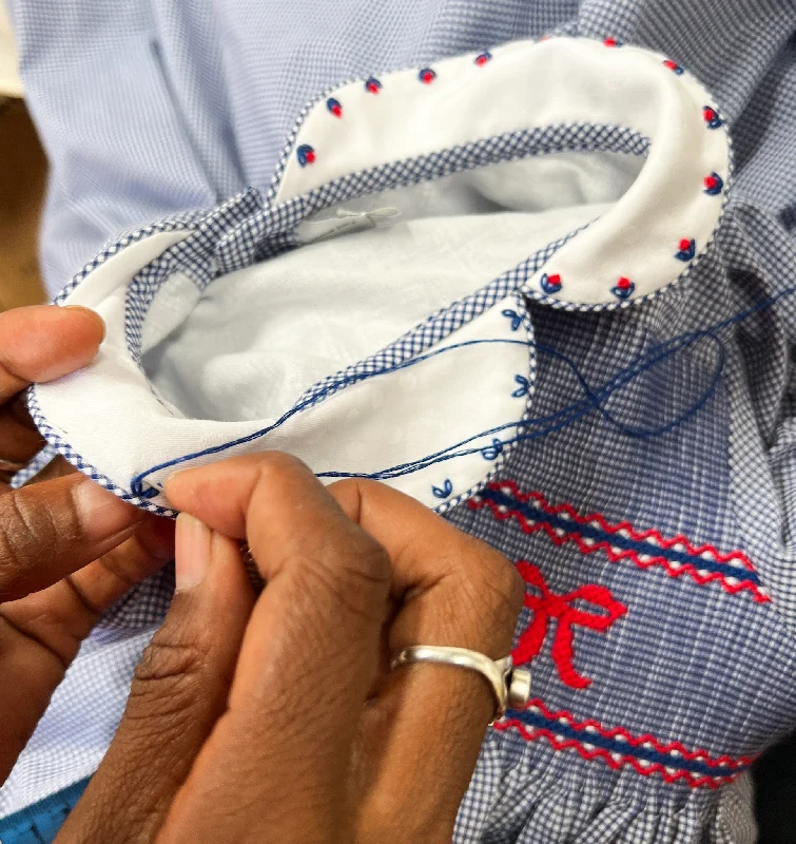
- what is distance of the silver ring seen at (481, 664) to the camera
Reply in plain English.
- Roughly 7.1 inches from the viewpoint.
- What is the longest dimension of the white collar seen at (463, 307)? Reply in plain English.
- My estimate is 5.8 inches.
- Work out how long the silver ring seen at (481, 664) is. Reply in plain English.
- Around 0.9 inches long.
